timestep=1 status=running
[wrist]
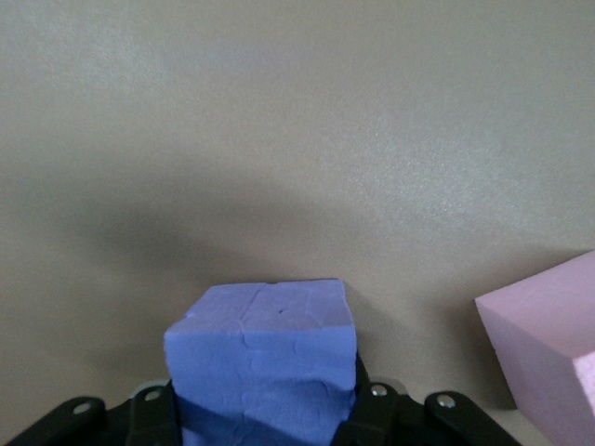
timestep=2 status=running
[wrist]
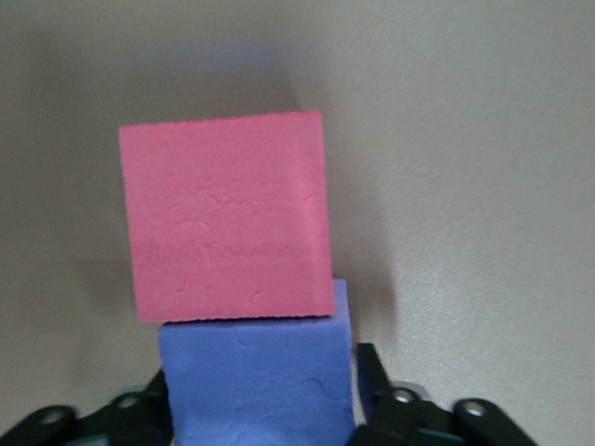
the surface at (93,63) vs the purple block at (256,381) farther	The surface at (93,63).
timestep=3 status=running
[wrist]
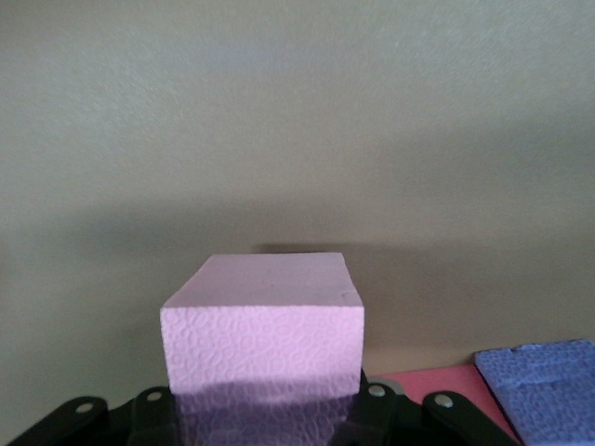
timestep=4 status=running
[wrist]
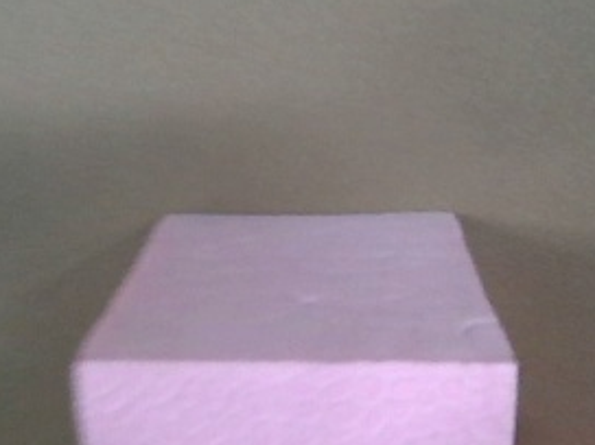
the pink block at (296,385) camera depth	4.6 inches.
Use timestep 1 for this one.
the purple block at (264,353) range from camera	4.3 inches.
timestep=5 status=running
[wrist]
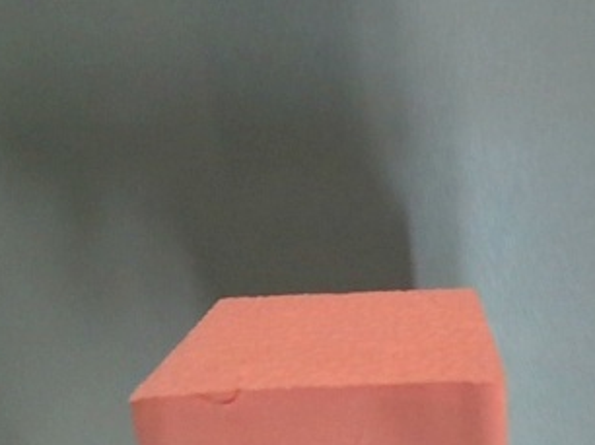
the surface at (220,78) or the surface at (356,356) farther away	The surface at (220,78).
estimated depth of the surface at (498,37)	9.3 inches.
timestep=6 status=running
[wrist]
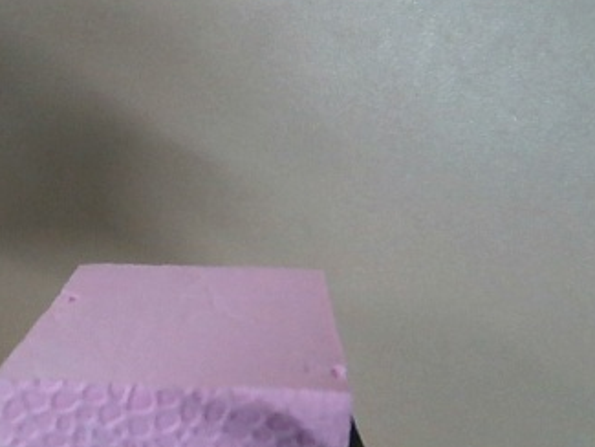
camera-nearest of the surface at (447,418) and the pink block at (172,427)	The pink block at (172,427).
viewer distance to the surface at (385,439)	13.9 inches.
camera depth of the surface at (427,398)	13.7 inches.
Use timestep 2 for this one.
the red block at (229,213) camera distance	4.2 inches.
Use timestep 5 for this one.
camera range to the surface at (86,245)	9.8 inches.
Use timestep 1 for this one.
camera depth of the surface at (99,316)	6.6 inches.
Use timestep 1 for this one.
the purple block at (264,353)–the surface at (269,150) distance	3.5 inches.
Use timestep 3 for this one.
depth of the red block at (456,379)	7.6 inches.
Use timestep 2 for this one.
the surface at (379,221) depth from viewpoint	6.4 inches.
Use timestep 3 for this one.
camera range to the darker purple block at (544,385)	6.7 inches.
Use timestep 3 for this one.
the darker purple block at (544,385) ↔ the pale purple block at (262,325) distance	5.9 inches.
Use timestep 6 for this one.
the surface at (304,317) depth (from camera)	5.7 inches.
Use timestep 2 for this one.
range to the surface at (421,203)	6.3 inches.
